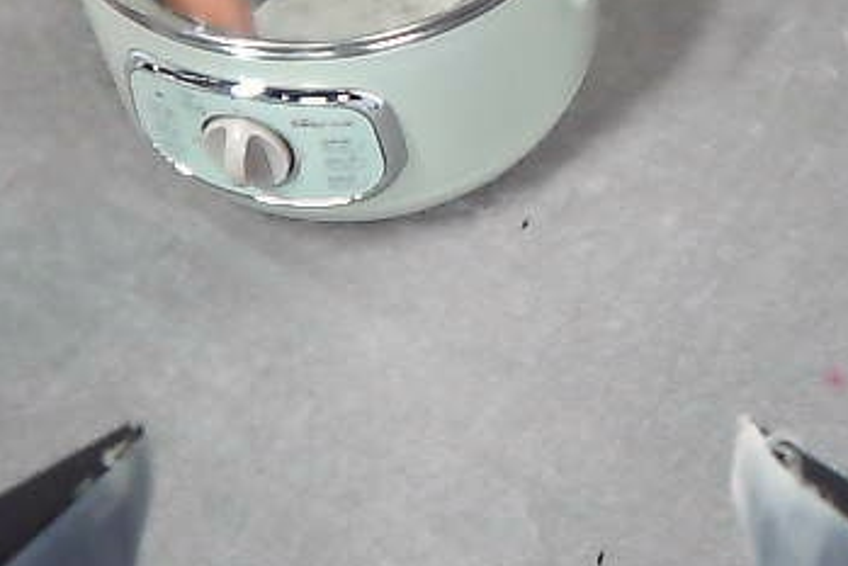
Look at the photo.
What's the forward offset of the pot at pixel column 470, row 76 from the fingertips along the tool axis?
0.339 m.

